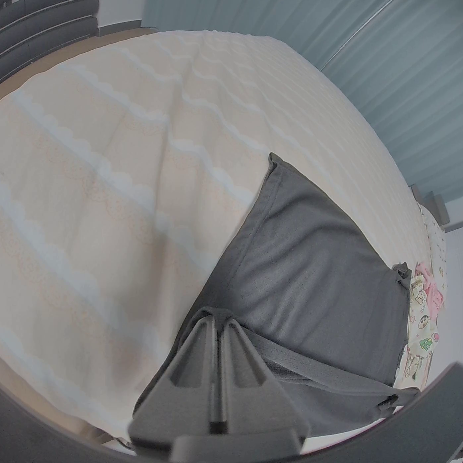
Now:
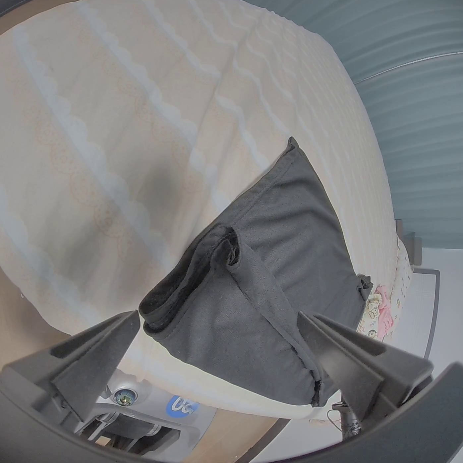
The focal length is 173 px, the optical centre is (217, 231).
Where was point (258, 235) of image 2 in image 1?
[262, 285]
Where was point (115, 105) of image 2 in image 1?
[64, 195]
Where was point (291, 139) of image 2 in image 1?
[271, 155]
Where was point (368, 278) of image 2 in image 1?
[404, 265]
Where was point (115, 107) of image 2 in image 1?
[64, 196]
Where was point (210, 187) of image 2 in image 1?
[187, 251]
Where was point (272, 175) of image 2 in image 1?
[259, 209]
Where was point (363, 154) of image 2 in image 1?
[355, 136]
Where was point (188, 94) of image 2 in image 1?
[137, 153]
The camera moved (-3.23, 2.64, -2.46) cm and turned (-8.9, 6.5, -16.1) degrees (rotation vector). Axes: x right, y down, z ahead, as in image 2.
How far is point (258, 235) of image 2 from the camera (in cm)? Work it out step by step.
Match in image 1: (262, 285)
Lens distortion: small
With the camera's turn undone = (262, 285) rotated by (8.9, -6.5, 16.1) degrees = (228, 263)
Shift in x = 228 - 258 = -30 px
Pixels from centre = 228 - 217 = 11 px
Depth = (focal length · move right - pixels from centre · move ahead) / shift = (173 · (-3.23) - 11 · (-2.46)) / (-30) = (-558.79 - (-27.06)) / (-30) = -531.73 / (-30) = 17.7 cm
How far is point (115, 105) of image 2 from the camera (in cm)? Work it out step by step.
Match in image 1: (64, 195)
Lens distortion: too large to triangulate
Depth by eye ≈ 10.9 cm
